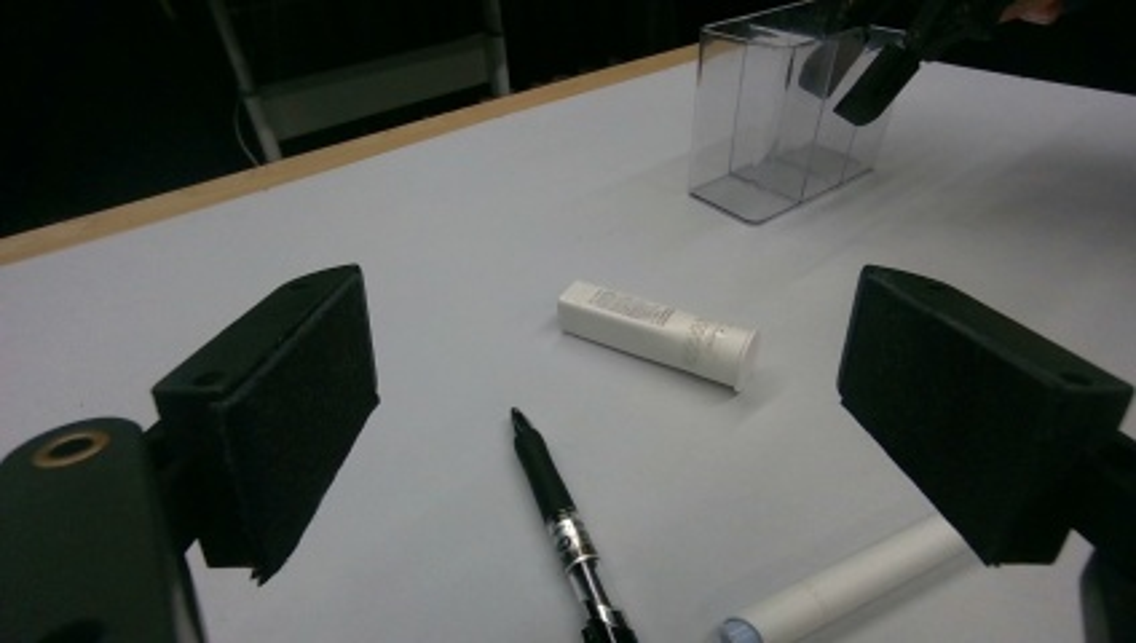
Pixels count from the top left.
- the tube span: 8.9 cm
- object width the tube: 2.4 cm
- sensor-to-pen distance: 19.2 cm
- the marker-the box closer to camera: The marker
